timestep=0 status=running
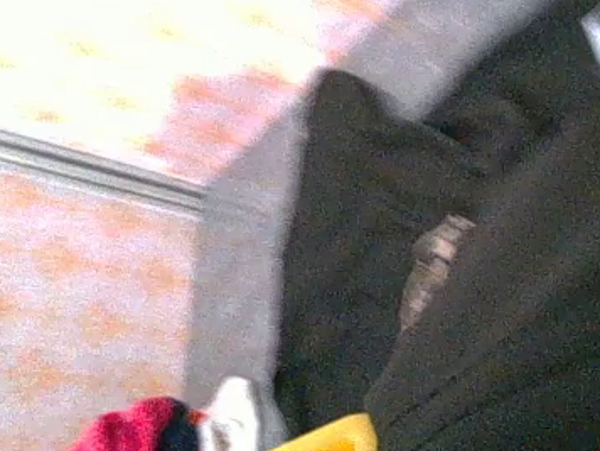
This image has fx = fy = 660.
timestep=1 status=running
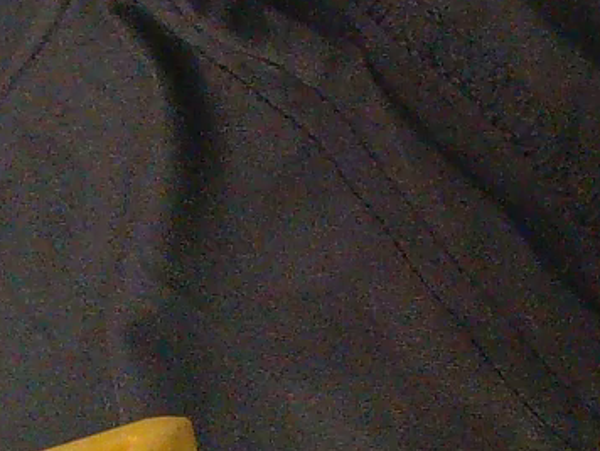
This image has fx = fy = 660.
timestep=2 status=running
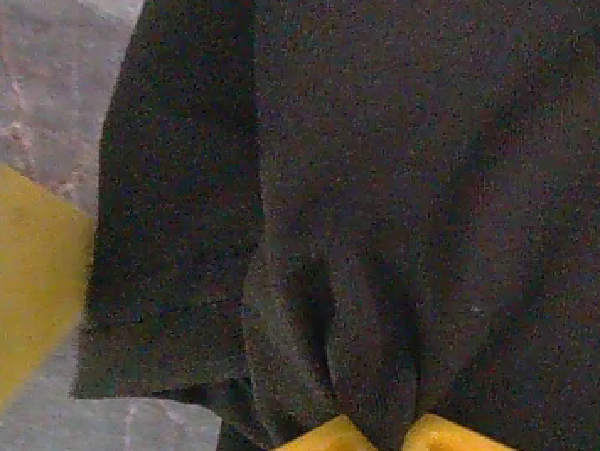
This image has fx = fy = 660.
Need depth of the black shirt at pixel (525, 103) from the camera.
About 126 mm.
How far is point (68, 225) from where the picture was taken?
About 104 mm.
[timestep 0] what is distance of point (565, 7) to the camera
About 373 mm.
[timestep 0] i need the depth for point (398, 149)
About 487 mm.
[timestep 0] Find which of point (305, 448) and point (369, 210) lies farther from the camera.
Point (369, 210).
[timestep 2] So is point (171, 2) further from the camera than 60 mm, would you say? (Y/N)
Y.
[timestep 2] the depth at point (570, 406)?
About 121 mm.
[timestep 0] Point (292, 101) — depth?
About 733 mm.
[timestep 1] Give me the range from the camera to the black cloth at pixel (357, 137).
About 119 mm.
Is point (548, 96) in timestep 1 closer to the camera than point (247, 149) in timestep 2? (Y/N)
Y.
